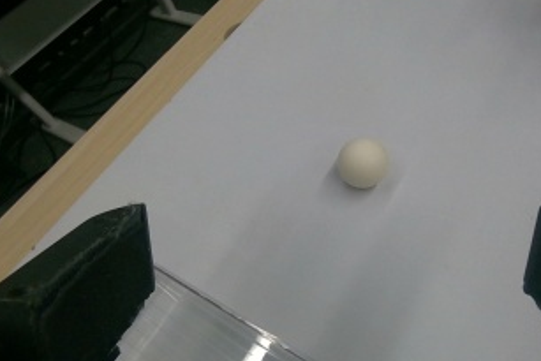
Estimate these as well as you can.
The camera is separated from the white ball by 0.29 meters.
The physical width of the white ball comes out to 0.04 meters.
